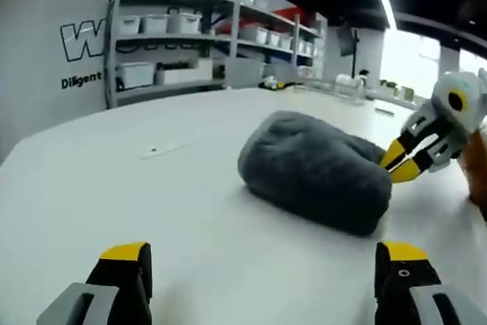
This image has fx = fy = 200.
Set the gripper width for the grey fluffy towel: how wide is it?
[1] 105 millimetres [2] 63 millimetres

[1] 105 millimetres

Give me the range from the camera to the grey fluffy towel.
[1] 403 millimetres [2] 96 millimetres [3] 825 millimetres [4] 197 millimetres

[4] 197 millimetres

